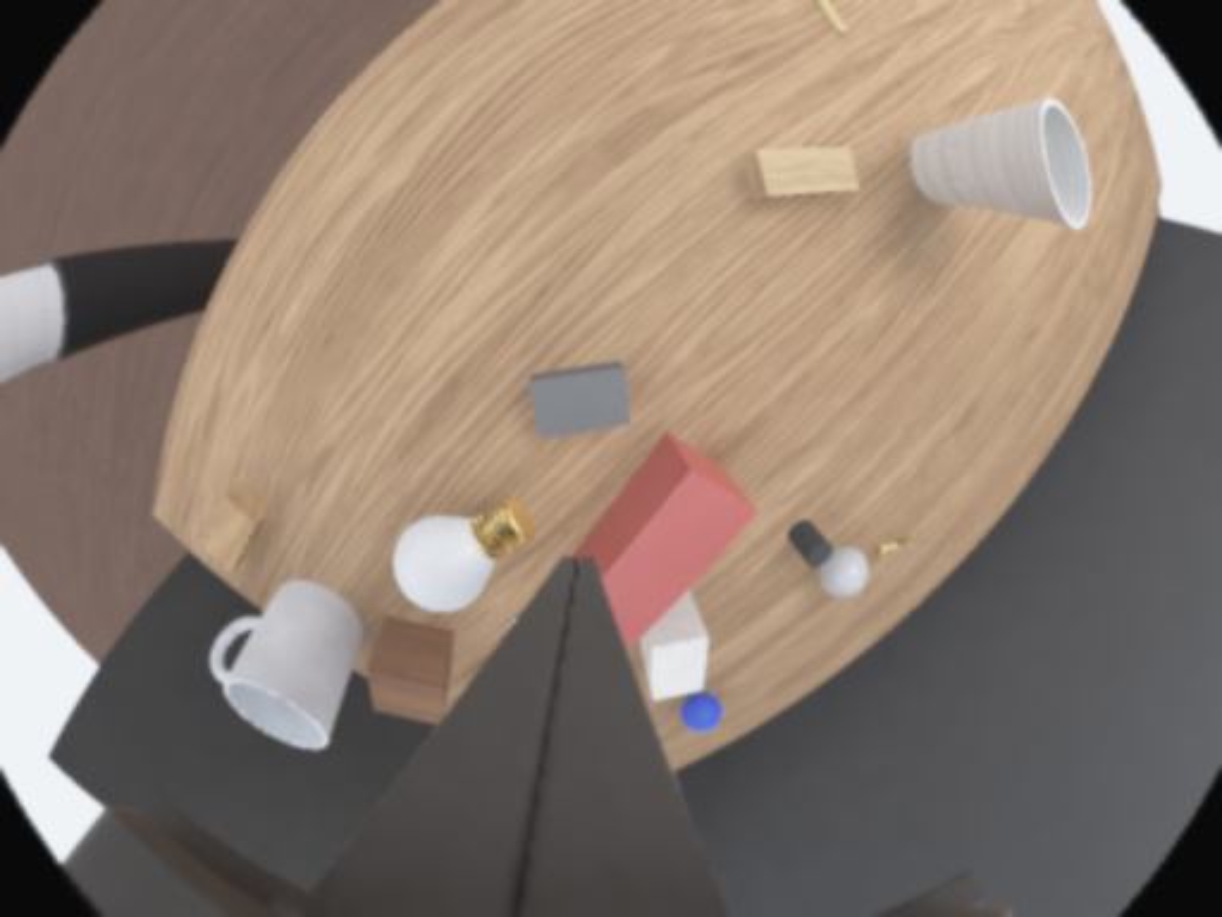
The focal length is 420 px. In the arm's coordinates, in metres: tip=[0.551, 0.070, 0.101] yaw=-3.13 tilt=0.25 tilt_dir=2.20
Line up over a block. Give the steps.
Block: pixel (581, 399)
Where the gripper would land: (565, 424)
Gap right in the image ≈ 0.008 m
Gap up in the image ≈ 0.019 m
Image right, in the arm's axes = (cos(yaw), sin(yaw)) = (cos(-3.13), sin(-3.13)) = (-1.000, -0.012)
Image up, in the arm's axes = (-sin(yaw), cos(yaw)) = (0.012, -1.000)
Move = gap right · image right + gap up · image up = 0.008 · (-1.000, -0.012) + 0.019 · (0.012, -1.000) = (-0.008, -0.019) m
Goal = tip + move = (0.551, 0.070) + (-0.008, -0.019) = (0.543, 0.051) m
Length of the move = √((-0.008)² + (-0.019)²) = 0.021 m
Lined up before the move (within 0.02 m)? 0.021 ≥ 0.02, so no
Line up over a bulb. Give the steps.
Bulb: pixel (457, 555)
Where the gripper would land: (565, 424)
Gap right in the image ≈ -0.060 m
Gap up in the image ≈ -0.051 m
Image right, in the arm's axes = (cos(yaw), sin(yaw)) = (cos(-3.13), sin(-3.13)) = (-1.000, -0.012)
Image up, in the arm's axes = (-sin(yaw), cos(yaw)) = (0.012, -1.000)
Move = gap right · image right + gap up · image up = -0.060 · (-1.000, -0.012) + (-0.051) · (0.012, -1.000) = (0.059, 0.052) m
Goal = tip + move = (0.551, 0.070) + (0.059, 0.052) = (0.610, 0.122) m
Length of the move = √(0.059² + 0.052²) = 0.079 m
Lined up before the move (within 0.02 m)? 0.079 ≥ 0.02, so no
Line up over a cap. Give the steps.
Cap: pixel (810, 543)
Where the gripper would land: (565, 424)
Gap right in the image ≈ 0.159 m
Gap up in the image ≈ -0.079 m
Image right, in the arm's axes = (cos(yaw), sin(yaw)) = (cos(-3.13), sin(-3.13)) = (-1.000, -0.012)
Image up, in the arm's axes = (-sin(yaw), cos(yaw)) = (0.012, -1.000)
Move = gap right · image right + gap up · image up = 0.159 · (-1.000, -0.012) + (-0.079) · (0.012, -1.000) = (-0.160, 0.077) m
Goal = tip + move = (0.551, 0.070) + (-0.160, 0.077) = (0.391, 0.147) m
Length of the move = √((-0.160)² + 0.077²) = 0.178 m
Lined up before the move (within 0.02 m)? 0.178 ≥ 0.02, so no
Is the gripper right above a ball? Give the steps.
Ball: pixel (843, 571)
Where the gripper would land: (565, 424)
Gap right in the image ≈ 0.196 m
Gap up in the image ≈ -0.106 m
Image right, in the arm's axes = (cos(yaw), sin(yaw)) = (cos(-3.13), sin(-3.13)) = (-1.000, -0.012)
Image up, in the arm's axes = (-sin(yaw), cos(yaw)) = (0.012, -1.000)
Move = gap right · image right + gap up · image up = 0.196 · (-1.000, -0.012) + (-0.106) · (0.012, -1.000) = (-0.197, 0.104) m
Goal = tip + move = (0.551, 0.070) + (-0.197, 0.104) = (0.354, 0.174) m
Length of the move = √((-0.197)² + 0.104²) = 0.223 m
Lined up (within 0.02 m)? 0.223 ≥ 0.02, so no
